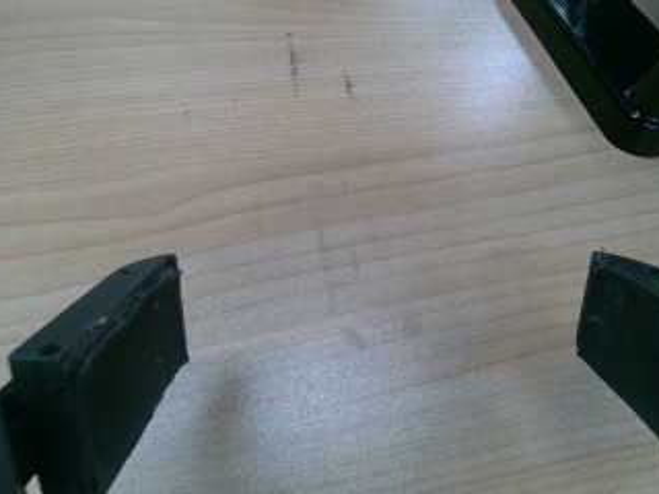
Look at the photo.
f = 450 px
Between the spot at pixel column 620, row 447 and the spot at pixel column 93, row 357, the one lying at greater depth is the spot at pixel column 620, row 447.
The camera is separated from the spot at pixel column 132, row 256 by 13.8 cm.
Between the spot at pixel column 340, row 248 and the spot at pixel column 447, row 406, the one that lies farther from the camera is the spot at pixel column 340, row 248.
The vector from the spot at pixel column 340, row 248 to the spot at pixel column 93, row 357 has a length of 8.7 cm.
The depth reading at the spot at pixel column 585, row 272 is 13.5 cm.
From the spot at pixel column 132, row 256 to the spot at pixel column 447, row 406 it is 10.2 cm.
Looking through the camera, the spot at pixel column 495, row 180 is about 15.4 cm away.
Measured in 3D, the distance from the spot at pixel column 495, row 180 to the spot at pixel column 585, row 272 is 4.2 cm.
